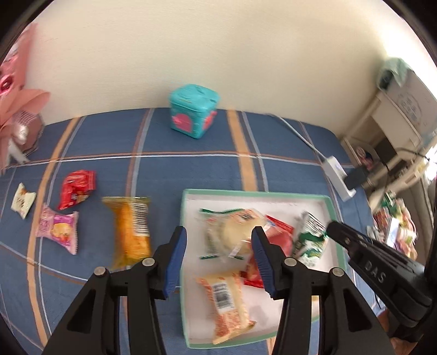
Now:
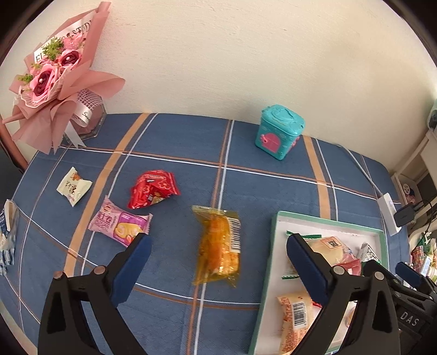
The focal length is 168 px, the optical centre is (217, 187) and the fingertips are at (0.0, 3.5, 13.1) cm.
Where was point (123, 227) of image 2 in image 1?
[56, 227]
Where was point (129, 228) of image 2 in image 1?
[61, 228]
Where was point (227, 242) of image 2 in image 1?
[131, 227]
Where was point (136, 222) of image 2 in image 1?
[65, 221]
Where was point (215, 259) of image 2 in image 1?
[123, 245]
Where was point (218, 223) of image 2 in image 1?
[123, 210]
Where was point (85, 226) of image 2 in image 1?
[34, 235]
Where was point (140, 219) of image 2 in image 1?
[68, 218]
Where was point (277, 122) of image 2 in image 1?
[183, 101]
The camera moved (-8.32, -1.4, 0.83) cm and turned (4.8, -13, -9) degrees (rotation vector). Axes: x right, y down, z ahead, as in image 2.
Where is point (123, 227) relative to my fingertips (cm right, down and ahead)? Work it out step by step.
Same point in image 1: (56, 227)
Lens distortion: too large to triangulate
Depth by eye ≈ 20.1 cm
Right of the camera ≈ -12.9 cm
Down from the camera ≈ 5.4 cm
Offset = (right, down, depth) − fingertips = (-12.9, 5.4, 20.1) − (0.0, 3.5, 13.1) = (-12.9, 1.9, 7.0) cm
Would the fingertips close on that exact spot? no
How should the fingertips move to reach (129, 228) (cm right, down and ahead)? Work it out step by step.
Same point in image 1: (61, 228)
Lens distortion: too large to triangulate
Depth by eye ≈ 20.1 cm
Right of the camera ≈ -11.9 cm
Down from the camera ≈ 5.6 cm
Offset = (right, down, depth) − fingertips = (-11.9, 5.6, 20.1) − (0.0, 3.5, 13.1) = (-11.9, 2.1, 7.0) cm
Would the fingertips close on that exact spot? no
